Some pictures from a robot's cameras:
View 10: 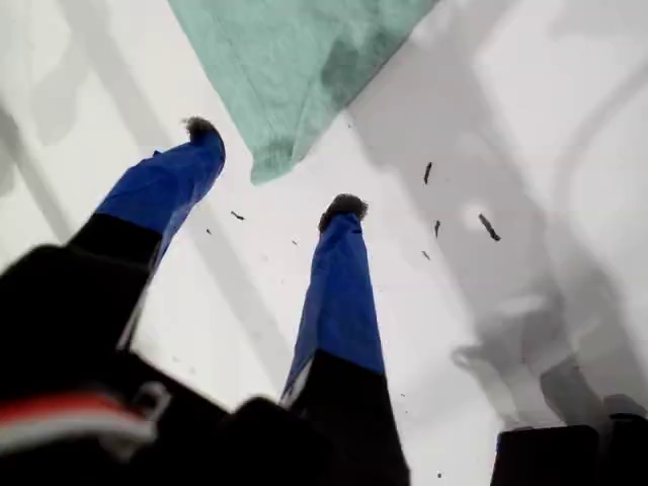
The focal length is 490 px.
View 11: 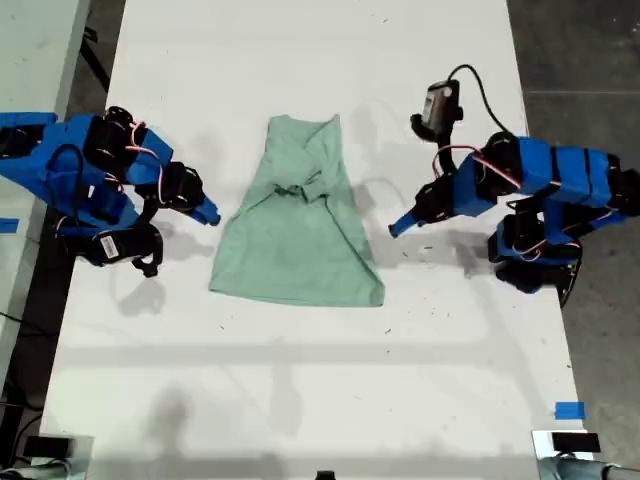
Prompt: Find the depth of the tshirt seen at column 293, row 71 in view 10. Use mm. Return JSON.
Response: {"answer_mm": 266}

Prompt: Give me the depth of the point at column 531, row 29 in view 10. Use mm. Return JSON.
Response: {"answer_mm": 206}

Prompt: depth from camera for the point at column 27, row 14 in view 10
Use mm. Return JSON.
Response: {"answer_mm": 354}

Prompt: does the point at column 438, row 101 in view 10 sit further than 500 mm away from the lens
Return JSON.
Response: {"answer": false}

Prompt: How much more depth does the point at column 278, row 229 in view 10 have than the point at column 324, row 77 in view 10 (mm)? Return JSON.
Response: {"answer_mm": 52}

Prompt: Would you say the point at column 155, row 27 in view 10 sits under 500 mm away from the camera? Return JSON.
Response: {"answer": true}

